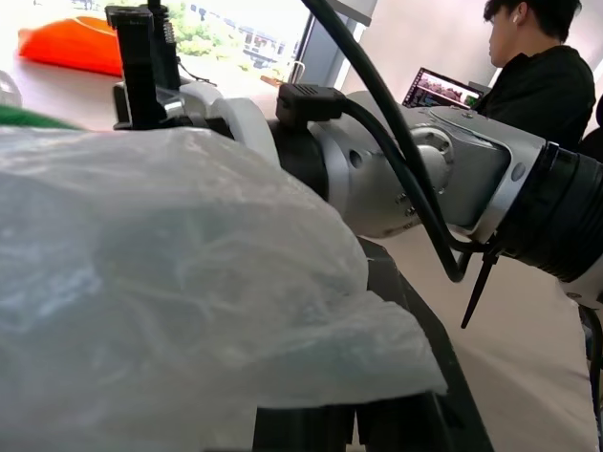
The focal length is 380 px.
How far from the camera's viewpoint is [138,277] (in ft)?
0.24

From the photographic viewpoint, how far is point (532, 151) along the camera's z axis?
0.524 feet

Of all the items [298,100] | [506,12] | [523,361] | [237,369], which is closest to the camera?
[237,369]

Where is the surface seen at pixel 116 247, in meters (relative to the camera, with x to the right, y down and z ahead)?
(-0.036, 0.004, 0.073)

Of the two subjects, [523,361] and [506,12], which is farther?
[506,12]

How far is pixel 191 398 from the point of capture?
0.231ft

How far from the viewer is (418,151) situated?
0.14 m

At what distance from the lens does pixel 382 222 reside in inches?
6.44

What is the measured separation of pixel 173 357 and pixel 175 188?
0.03 m

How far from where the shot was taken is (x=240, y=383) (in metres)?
0.07

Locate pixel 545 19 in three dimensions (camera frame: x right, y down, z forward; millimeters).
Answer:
(613, -521, 935)

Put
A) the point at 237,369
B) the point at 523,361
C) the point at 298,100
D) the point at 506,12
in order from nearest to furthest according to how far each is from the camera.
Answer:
the point at 237,369 → the point at 298,100 → the point at 523,361 → the point at 506,12

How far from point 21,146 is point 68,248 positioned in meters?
0.03

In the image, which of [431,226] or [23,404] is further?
[431,226]

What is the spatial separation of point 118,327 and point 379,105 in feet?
0.35

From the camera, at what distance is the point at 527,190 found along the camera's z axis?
0.16 metres

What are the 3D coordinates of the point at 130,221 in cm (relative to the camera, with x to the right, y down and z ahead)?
(-3.4, -0.1, 7.4)

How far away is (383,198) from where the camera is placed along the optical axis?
15.4 cm

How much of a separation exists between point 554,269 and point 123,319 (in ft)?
0.59

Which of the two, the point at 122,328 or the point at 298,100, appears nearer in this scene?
the point at 122,328

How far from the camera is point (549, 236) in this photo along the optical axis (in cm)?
16.3

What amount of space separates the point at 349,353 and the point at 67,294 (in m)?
0.05
